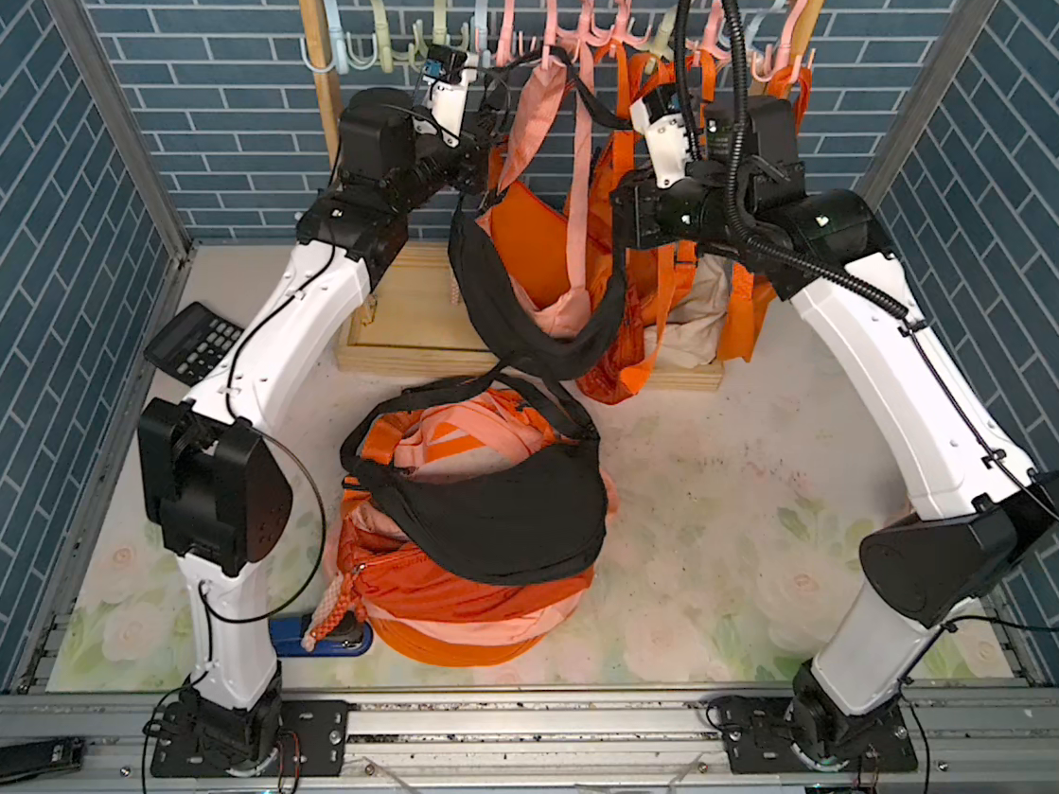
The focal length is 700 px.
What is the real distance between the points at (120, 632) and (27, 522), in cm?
18.2
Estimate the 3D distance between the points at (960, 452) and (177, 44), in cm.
102.0
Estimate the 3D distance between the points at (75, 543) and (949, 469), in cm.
101.1
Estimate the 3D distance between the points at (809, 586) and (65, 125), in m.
1.143
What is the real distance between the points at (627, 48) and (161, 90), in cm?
68.1
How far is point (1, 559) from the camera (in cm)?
80.7
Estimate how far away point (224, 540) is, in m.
0.516
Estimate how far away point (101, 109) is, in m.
1.022
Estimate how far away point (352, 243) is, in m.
0.599
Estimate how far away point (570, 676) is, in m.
0.796
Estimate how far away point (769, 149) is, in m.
0.535
